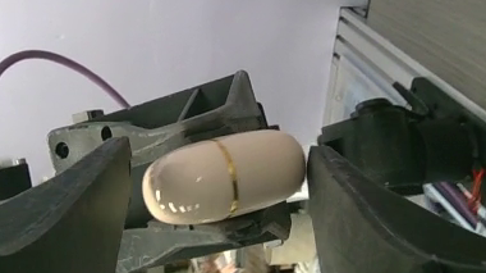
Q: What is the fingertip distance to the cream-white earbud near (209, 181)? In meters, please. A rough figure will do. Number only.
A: 0.02
